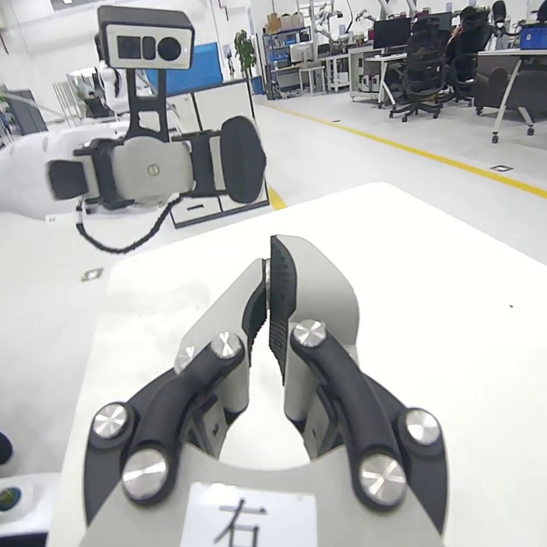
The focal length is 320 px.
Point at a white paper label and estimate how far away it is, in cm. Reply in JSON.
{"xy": [234, 528], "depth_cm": 5.2}
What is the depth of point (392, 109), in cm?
388.7
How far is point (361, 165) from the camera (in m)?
2.843
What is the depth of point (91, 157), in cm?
21.6
